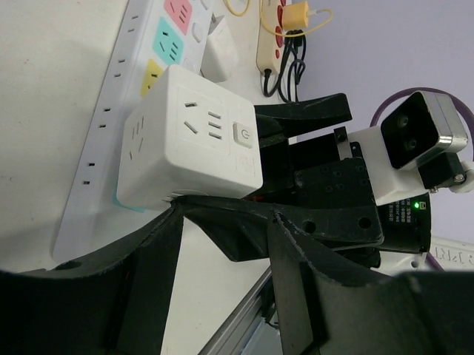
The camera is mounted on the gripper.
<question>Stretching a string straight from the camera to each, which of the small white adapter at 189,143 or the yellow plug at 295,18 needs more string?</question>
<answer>the yellow plug</answer>
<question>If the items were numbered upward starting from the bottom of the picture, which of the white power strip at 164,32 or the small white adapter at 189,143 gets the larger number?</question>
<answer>the white power strip</answer>
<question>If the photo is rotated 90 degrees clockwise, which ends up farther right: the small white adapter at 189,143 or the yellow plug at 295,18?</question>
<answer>the yellow plug</answer>
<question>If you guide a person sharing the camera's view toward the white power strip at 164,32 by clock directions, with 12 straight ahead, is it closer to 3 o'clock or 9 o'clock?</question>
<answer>9 o'clock</answer>
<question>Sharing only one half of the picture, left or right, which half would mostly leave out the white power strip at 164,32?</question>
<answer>right</answer>
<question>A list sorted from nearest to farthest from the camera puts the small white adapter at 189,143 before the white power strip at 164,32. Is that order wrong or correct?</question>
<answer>correct</answer>
